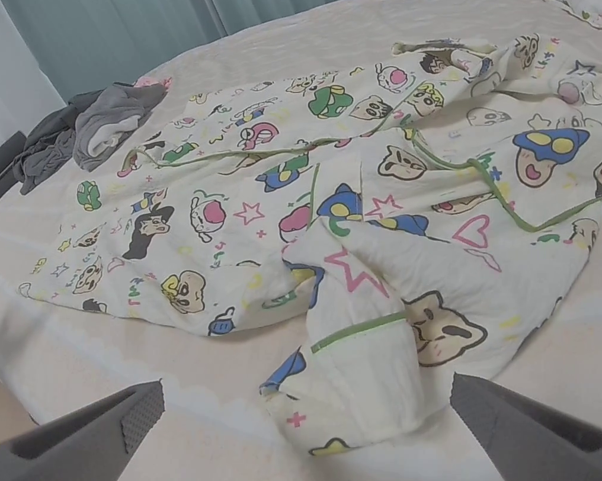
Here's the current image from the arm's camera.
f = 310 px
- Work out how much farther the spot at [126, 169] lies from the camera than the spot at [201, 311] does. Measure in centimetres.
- 14.9 cm.
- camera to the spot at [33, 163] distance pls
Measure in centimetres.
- 62.5 cm.
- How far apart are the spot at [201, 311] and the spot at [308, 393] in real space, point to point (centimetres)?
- 9.5 cm.
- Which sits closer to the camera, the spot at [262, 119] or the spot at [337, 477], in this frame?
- The spot at [337, 477].
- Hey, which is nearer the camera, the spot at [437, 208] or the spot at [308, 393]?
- The spot at [308, 393].
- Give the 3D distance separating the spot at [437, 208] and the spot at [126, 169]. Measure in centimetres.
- 34.8 cm.
